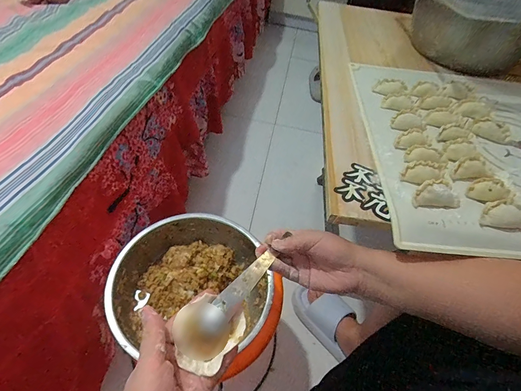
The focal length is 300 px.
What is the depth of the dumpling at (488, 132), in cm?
47.4
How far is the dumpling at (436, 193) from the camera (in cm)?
37.2
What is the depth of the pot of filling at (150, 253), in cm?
46.9
